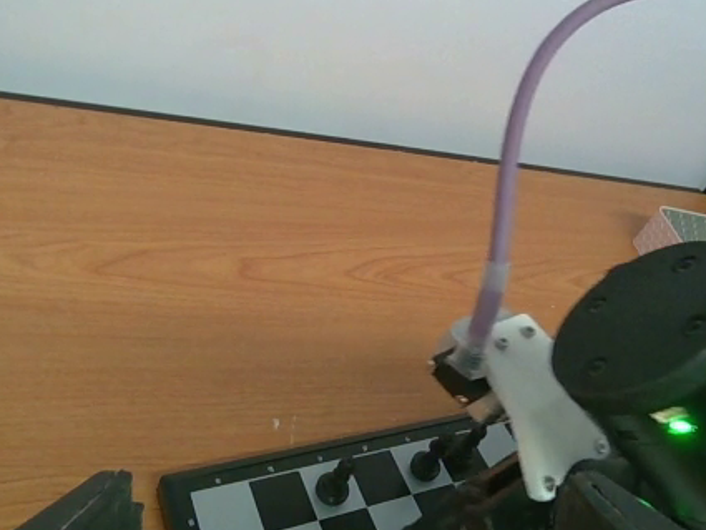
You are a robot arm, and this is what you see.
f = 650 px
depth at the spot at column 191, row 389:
41.2 centimeters
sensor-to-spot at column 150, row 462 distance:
36.8 centimeters
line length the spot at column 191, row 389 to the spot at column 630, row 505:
36.6 centimeters
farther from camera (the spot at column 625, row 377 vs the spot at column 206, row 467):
The spot at column 206, row 467
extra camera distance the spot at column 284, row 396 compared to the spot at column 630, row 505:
35.6 centimeters
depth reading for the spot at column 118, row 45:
60.4 centimeters
